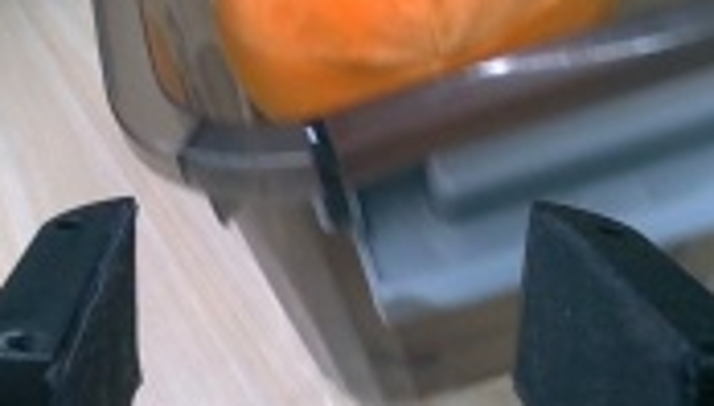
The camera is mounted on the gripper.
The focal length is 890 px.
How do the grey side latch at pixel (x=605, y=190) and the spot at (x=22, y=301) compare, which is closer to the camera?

the spot at (x=22, y=301)

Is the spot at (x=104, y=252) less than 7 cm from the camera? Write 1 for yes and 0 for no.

0

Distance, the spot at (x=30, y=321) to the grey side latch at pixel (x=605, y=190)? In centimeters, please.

11.8 cm

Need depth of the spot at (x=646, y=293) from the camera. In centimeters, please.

8.2 cm

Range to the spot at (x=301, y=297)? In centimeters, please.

20.6 cm

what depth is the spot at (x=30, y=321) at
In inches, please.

2.8 in

